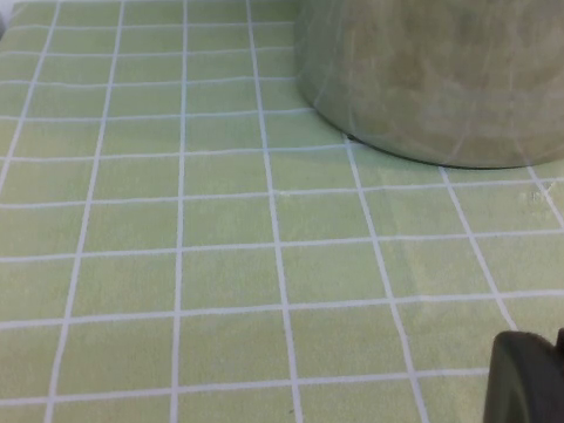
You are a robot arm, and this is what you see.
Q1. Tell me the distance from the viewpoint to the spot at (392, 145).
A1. Approximately 41cm

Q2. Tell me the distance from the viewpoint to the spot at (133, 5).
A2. Approximately 57cm

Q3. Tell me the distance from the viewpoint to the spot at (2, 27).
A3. Approximately 56cm

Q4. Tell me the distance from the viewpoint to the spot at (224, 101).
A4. Approximately 46cm

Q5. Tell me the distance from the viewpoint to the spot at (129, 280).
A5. Approximately 33cm

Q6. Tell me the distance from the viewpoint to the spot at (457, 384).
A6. Approximately 29cm

